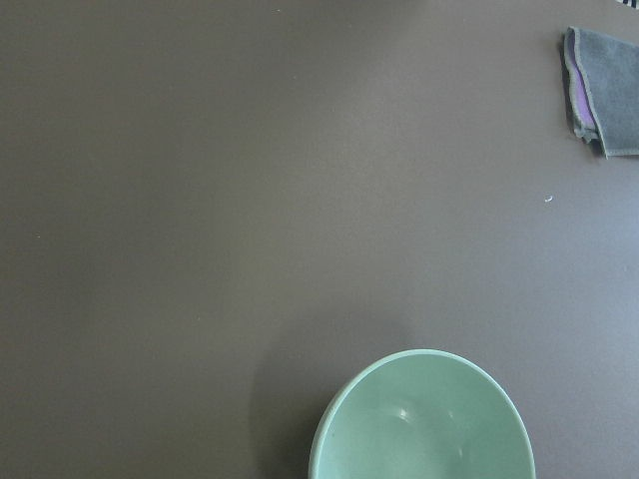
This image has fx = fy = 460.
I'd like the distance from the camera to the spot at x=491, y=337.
The camera is 347 millimetres from the spot at x=491, y=337.
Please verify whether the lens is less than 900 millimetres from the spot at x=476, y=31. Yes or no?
yes
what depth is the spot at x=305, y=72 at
The spot at x=305, y=72 sits about 355 millimetres away.
